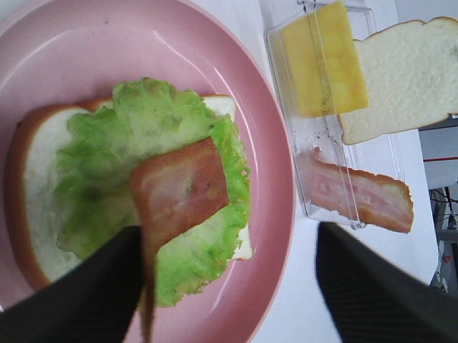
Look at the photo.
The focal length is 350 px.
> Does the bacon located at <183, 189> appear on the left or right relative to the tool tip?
Left.
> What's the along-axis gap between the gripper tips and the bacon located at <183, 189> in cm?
6.0 cm.
